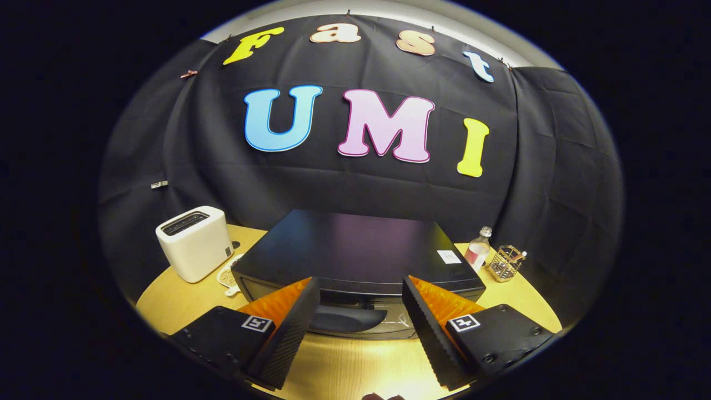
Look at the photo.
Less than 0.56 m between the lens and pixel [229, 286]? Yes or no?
yes
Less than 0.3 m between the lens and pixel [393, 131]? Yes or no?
no
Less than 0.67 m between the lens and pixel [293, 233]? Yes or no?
yes
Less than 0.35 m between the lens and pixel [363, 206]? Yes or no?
no
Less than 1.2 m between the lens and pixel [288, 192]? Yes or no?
yes
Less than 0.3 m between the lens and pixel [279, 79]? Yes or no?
no
